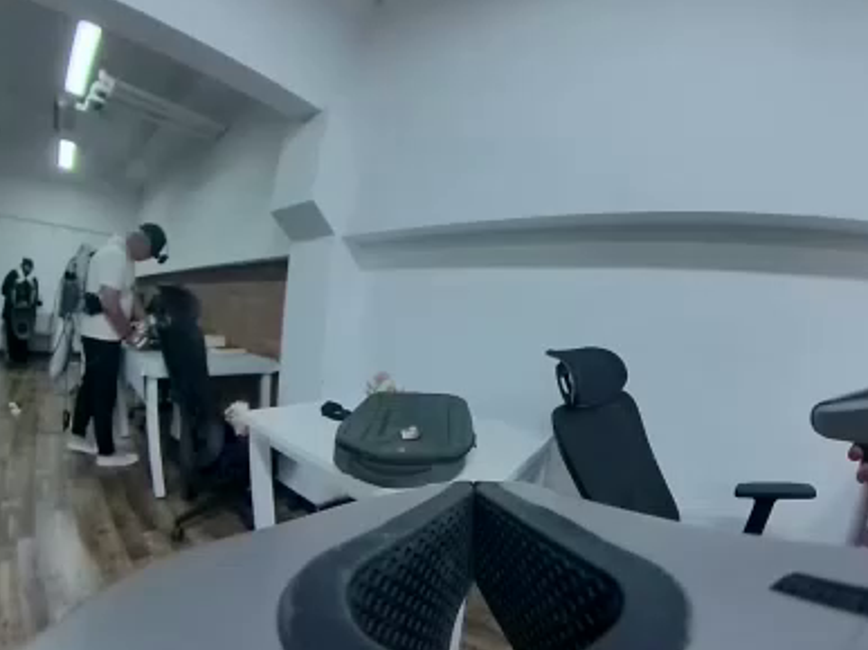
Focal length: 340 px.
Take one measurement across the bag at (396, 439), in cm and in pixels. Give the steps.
Actual size ≈ 30.4 cm
Edge pixels: (336, 439), (473, 439)
Size in the image = 473 − 336 = 137 px
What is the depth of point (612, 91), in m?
1.030
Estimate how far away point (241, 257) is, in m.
2.167
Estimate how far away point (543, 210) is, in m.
1.127
